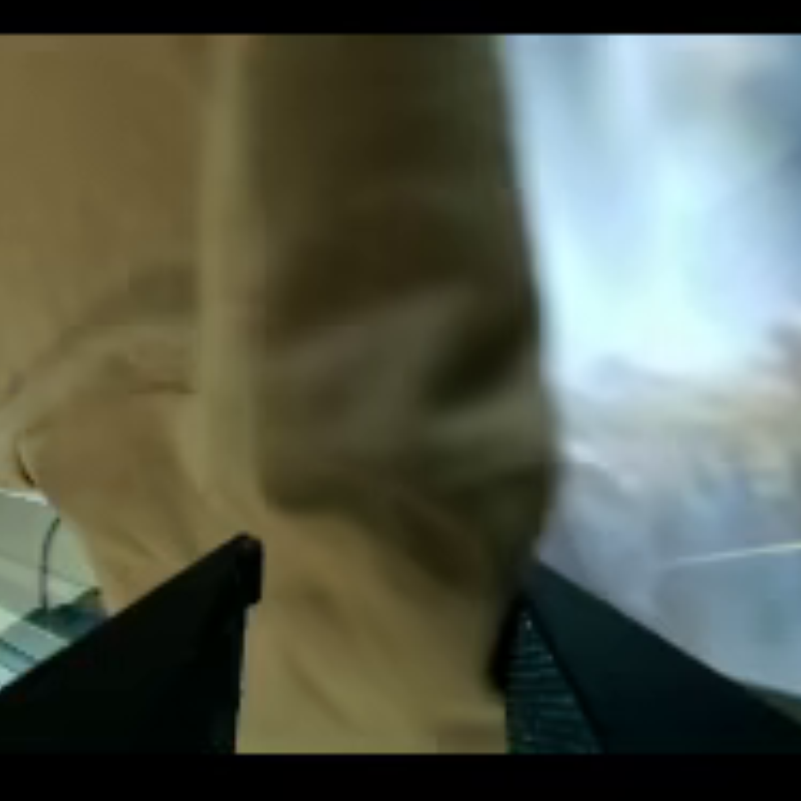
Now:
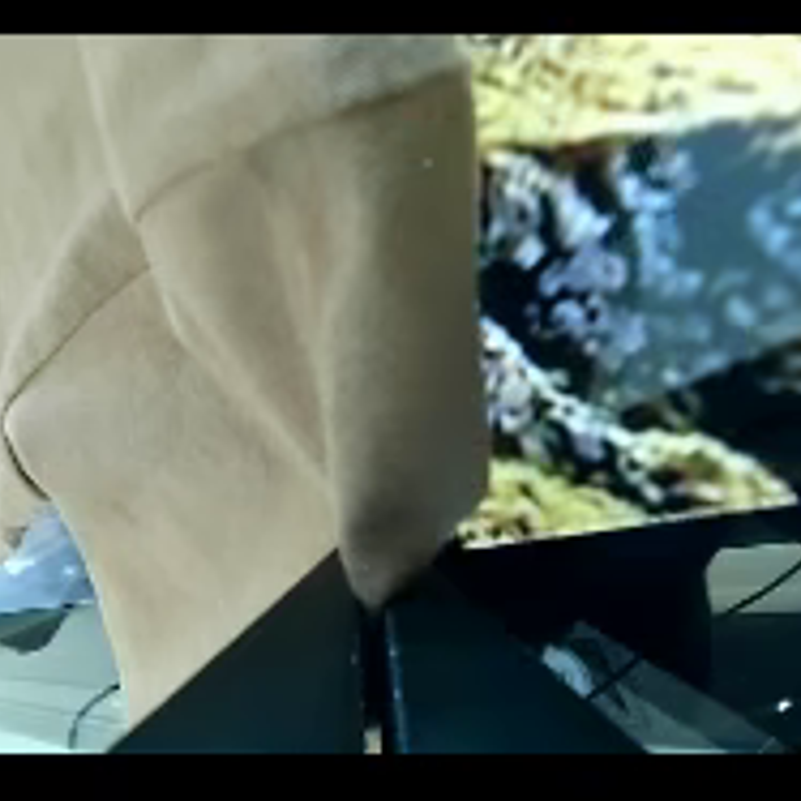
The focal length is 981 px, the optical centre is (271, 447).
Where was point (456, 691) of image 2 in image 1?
on the gripper
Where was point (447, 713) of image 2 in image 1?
on the gripper
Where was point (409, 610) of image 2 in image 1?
on the gripper
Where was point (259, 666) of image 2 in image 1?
on the gripper
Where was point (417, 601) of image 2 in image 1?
on the gripper
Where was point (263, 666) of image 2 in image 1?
on the gripper
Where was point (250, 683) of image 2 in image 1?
on the gripper
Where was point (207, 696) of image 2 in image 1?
on the gripper
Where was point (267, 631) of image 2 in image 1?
on the gripper
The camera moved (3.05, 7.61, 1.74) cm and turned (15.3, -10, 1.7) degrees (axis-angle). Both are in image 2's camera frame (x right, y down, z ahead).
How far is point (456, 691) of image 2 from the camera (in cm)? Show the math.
Match in image 1: it moves with the camera, so can't triangulate
Depth by eye: about 11.0 cm
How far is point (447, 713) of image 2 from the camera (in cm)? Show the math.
Match in image 1: it moves with the camera, so can't triangulate
Depth by eye: about 10.6 cm
